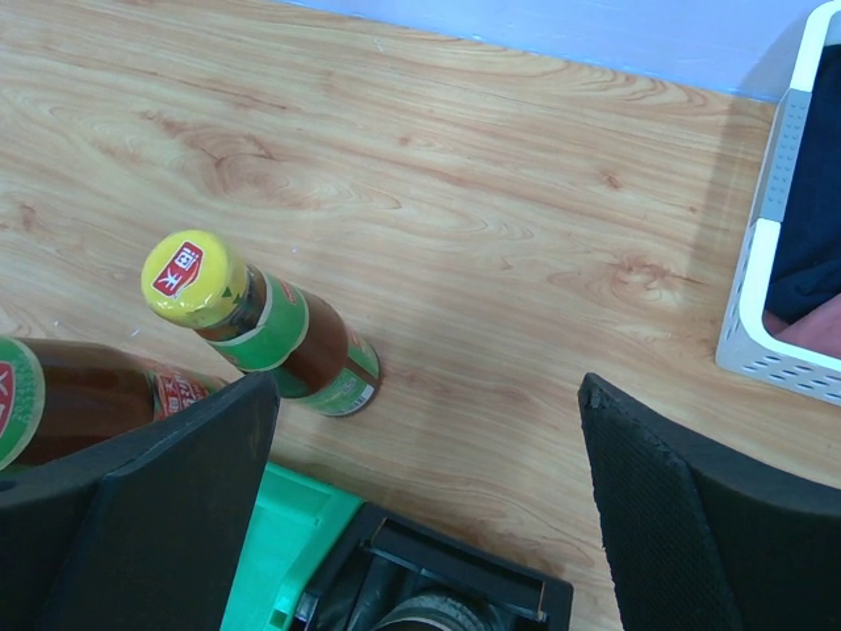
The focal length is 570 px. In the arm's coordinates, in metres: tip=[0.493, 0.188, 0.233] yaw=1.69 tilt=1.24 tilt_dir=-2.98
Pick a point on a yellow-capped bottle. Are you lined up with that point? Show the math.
Yellow-capped bottle: pixel (270, 325)
Spot straight below the gripper: (472, 466)
Gap right in the picture ≈ -0.068 m
Gap up in the picture ≈ 0.037 m
Picture right, in the arm's axes = (cos(yaw), sin(yaw)) = (cos(1.69), sin(1.69)) = (-0.119, 0.993)
Picture up, in the arm's axes = (-sin(yaw), cos(yaw)) = (-0.993, -0.119)
Move = gap right × picture right + gap up × picture up = -0.068 × (-0.119, 0.993) + 0.037 × (-0.993, -0.119) = (-0.029, -0.072) m
Target = tip + move = (0.493, 0.188) + (-0.029, -0.072) = (0.464, 0.116) m
Distance to move = √((-0.029)² + (-0.072)²) = 0.078 m
Lined up (within 0.02 m)? 0.078 ≥ 0.02, so no
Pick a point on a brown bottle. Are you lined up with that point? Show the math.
Brown bottle: pixel (1, 400)
Spot straight below the gripper: (472, 466)
Gap right in the picture ≈ -0.112 m
Gap up in the picture ≈ -0.005 m (measured in the arm's xy plane; from this camera angle, the point appears above the landing spot)
Picture right, in the arm's axes = (cos(yaw), sin(yaw)) = (cos(1.69), sin(1.69)) = (-0.119, 0.993)
Picture up, in the arm's axes = (-sin(yaw), cos(yaw)) = (-0.993, -0.119)
Move = gap right × picture right + gap up × picture up = -0.112 × (-0.119, 0.993) + (-0.005) × (-0.993, -0.119) = (0.018, -0.111) m
Target = tip + move = (0.493, 0.188) + (0.018, -0.111) = (0.511, 0.077) m
Distance to move = √(0.018² + (-0.111)²) = 0.112 m
Lined up (within 0.02 m)? 0.112 ≥ 0.02, so no
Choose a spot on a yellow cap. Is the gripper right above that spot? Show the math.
Yellow cap: pixel (196, 275)
Spot straight below the gripper: (472, 466)
Gap right in the picture ≈ -0.079 m
Gap up in the picture ≈ 0.042 m
Picture right, in the arm's axes = (cos(yaw), sin(yaw)) = (cos(1.69), sin(1.69)) = (-0.119, 0.993)
Picture up, in the arm's axes = (-sin(yaw), cos(yaw)) = (-0.993, -0.119)
Move = gap right × picture right + gap up × picture up = -0.079 × (-0.119, 0.993) + 0.042 × (-0.993, -0.119) = (-0.032, -0.083) m
Target = tip + move = (0.493, 0.188) + (-0.032, -0.083) = (0.461, 0.105) m
Distance to move = √((-0.032)² + (-0.083)²) = 0.089 m
Lined up (within 0.02 m)? 0.089 ≥ 0.02, so no
